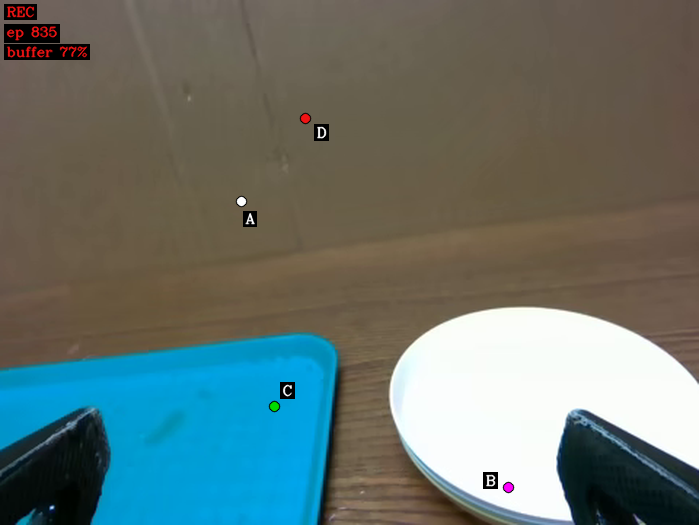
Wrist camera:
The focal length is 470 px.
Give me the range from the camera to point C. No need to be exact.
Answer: 376 millimetres
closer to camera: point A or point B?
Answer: point B
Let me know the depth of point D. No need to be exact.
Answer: 577 millimetres
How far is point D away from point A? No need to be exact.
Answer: 144 millimetres
